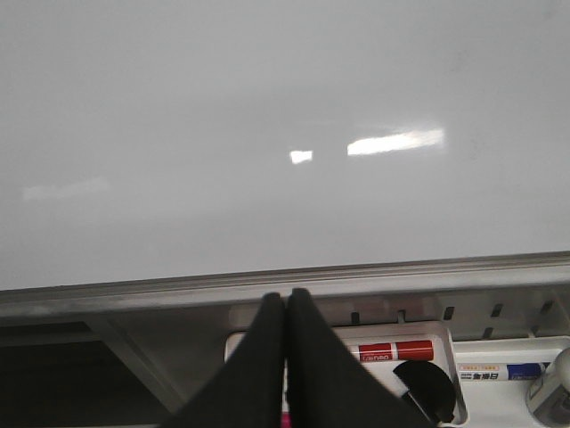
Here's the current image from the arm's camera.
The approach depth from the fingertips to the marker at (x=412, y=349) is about 0.223 meters.
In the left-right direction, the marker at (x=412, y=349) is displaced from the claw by 0.114 meters right.
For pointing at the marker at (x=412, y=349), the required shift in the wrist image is down.
